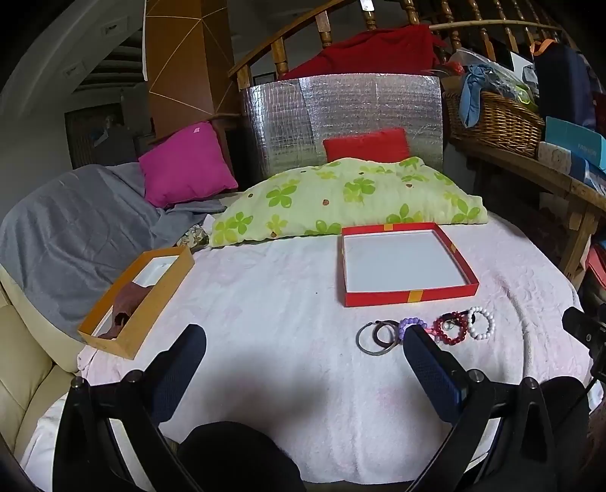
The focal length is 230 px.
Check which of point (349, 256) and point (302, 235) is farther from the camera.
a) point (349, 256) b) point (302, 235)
b
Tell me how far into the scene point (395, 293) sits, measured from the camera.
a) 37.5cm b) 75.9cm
a
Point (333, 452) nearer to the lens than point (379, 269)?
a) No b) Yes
b
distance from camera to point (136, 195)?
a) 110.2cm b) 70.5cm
b
